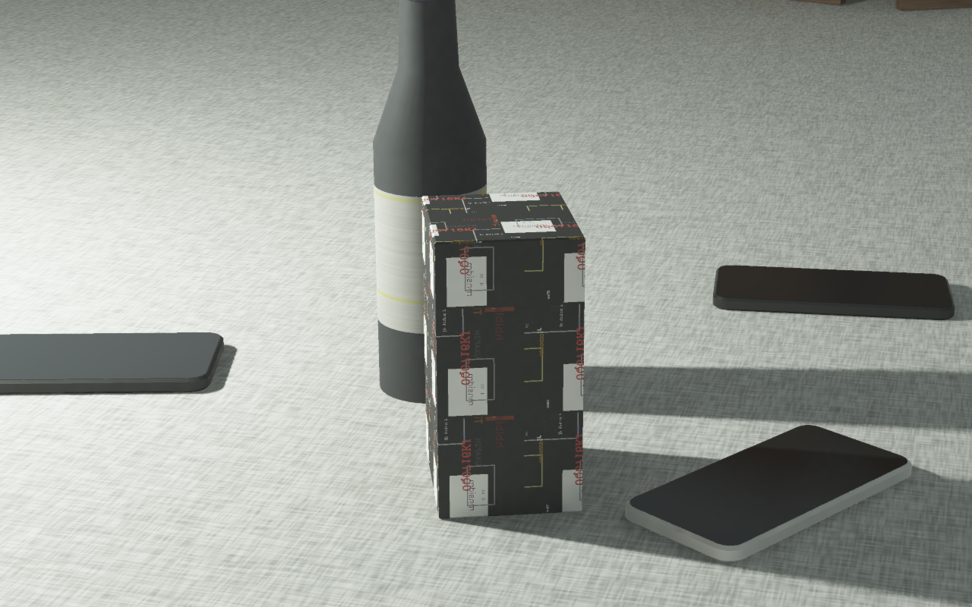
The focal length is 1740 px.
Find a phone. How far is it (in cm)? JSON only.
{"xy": [833, 292], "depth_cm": 108.5}
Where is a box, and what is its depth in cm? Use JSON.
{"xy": [503, 353], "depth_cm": 78.1}
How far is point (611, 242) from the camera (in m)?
1.218
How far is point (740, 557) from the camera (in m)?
0.761
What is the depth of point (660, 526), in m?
0.784
